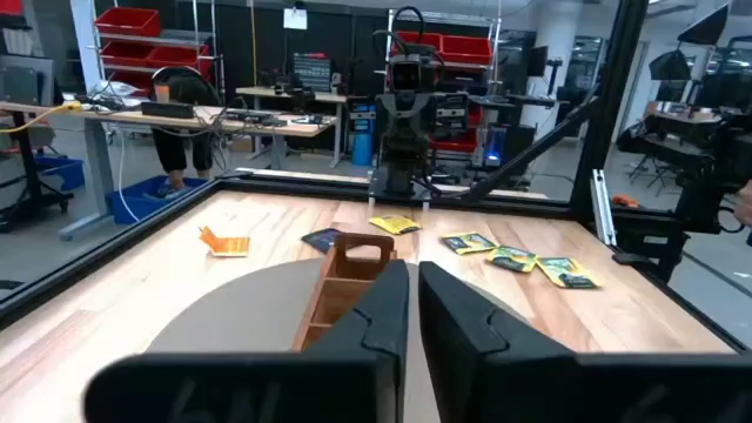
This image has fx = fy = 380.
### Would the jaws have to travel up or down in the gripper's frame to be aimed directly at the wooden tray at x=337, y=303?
Down

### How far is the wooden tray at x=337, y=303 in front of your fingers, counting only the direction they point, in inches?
9.1 in

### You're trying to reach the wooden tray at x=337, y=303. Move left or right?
Left

